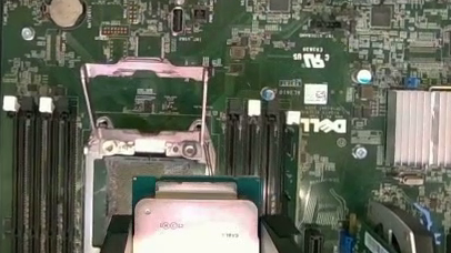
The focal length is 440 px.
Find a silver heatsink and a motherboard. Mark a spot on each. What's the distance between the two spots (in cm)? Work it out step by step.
Silver heatsink: at (431, 123), depth: about 24.2 cm
Motherboard: at (374, 112), depth: about 25.3 cm
Gap across the image: about 2.7 cm
Depth gap = 25.3 - 24.2 = 1.1 cm
Distance = sqrt(gap across the image^2 + depth gap^2) = sqrt(2.7^2 + 1.1^2) = 2.9 cm
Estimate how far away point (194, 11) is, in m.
0.255
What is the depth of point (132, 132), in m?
0.248
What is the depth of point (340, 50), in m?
0.254
